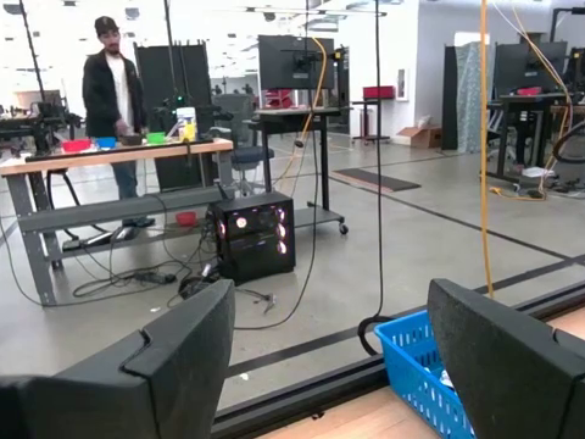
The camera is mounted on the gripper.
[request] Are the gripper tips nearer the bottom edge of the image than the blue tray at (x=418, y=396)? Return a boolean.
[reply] false
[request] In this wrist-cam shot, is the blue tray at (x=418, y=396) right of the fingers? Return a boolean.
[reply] true
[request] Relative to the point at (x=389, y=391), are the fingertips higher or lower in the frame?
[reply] higher
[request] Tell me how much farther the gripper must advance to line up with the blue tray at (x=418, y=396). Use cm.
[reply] about 13.1 cm
